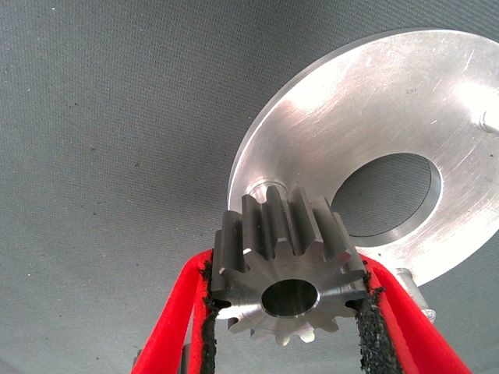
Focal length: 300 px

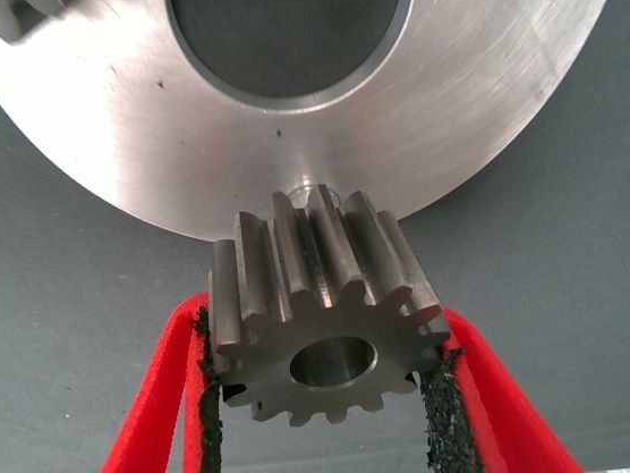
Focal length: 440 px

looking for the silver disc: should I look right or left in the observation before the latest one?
right
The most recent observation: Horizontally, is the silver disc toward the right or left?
left
